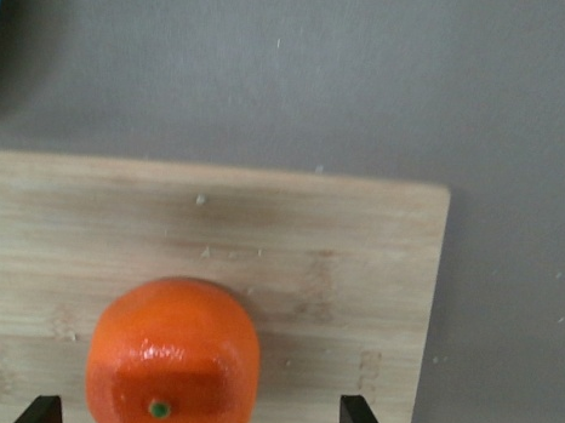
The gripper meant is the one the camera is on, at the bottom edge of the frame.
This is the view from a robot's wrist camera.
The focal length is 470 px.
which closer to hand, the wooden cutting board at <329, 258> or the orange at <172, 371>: The orange
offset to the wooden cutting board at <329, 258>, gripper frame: 2.2 inches right, 1.7 inches up, 2.4 inches forward
